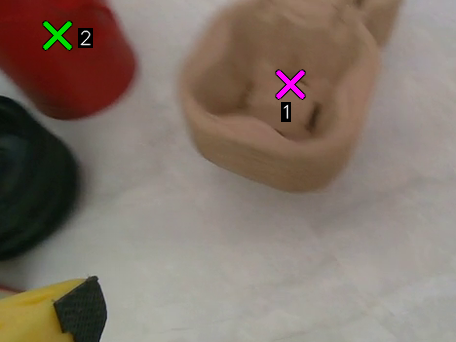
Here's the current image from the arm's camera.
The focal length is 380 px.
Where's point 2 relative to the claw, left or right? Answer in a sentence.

Compared with the jaws, point 2 is off to the left.

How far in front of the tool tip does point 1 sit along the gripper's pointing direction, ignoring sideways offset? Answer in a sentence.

Only counting the approach direction, point 1 is forward of the fingertip plane by 17.9 cm.

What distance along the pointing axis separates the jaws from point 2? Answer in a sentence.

Along where the gripper points, the separation between its tips and point 2 is 16.8 cm.

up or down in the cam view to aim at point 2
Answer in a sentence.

In this camera frame, the fingers aim at point 2 once they move up.

